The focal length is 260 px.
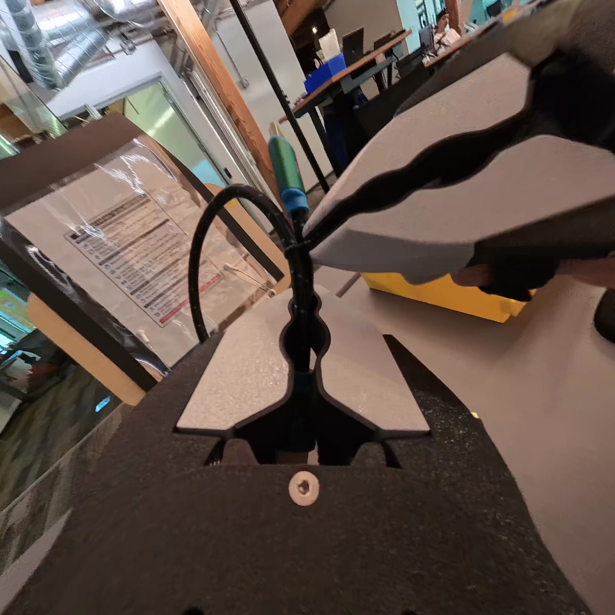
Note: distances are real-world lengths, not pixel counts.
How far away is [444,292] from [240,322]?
1.209 ft

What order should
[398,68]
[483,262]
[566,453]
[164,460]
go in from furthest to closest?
[398,68], [566,453], [483,262], [164,460]

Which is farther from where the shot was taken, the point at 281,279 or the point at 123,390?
the point at 281,279

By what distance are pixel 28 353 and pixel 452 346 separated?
6.35 metres

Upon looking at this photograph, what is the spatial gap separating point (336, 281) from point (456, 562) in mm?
635

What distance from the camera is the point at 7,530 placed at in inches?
73.97

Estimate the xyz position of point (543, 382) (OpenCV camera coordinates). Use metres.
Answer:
(0.254, 0.081, 0.279)

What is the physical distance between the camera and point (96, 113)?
114.51 inches

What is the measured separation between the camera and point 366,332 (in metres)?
0.10

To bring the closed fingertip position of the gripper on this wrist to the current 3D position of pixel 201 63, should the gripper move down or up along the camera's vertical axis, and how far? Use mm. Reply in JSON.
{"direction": "up", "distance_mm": 2226}

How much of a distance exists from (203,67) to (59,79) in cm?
128.7

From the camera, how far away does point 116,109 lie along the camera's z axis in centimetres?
350.2

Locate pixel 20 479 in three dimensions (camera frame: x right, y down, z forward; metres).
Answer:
(-2.669, 1.599, 2.401)

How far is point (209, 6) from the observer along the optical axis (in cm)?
279.9

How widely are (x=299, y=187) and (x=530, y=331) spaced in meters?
0.37

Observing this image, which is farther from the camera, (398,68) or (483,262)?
(398,68)

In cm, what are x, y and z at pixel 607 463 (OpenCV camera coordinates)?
(24.9, 13.0, 21.4)

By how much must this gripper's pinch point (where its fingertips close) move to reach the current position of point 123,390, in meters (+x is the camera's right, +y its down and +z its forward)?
(-0.264, 0.128, 0.227)

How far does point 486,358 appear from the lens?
327 mm

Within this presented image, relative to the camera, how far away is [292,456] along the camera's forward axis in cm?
28.1

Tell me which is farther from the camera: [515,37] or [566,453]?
[566,453]

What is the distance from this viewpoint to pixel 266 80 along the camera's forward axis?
4.54 m

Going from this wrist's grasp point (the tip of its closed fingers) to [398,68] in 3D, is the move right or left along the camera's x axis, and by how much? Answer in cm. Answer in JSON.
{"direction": "right", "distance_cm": 133.4}

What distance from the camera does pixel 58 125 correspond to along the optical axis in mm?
2008

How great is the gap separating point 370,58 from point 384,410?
9.448 feet

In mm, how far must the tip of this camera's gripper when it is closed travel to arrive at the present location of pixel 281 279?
340

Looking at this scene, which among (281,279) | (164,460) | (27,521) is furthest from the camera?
(27,521)
